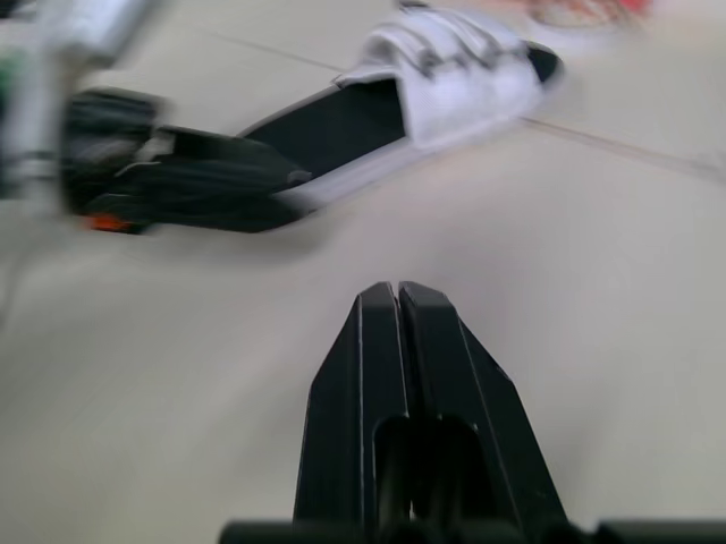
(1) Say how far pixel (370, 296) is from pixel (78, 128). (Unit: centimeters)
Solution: 16.5
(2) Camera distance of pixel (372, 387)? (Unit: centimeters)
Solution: 6.4
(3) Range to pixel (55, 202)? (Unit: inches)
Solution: 7.2
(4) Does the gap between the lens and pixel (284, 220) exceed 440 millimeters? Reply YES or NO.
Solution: NO
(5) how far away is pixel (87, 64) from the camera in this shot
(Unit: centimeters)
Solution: 17.1
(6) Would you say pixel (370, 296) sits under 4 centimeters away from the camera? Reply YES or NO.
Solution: NO
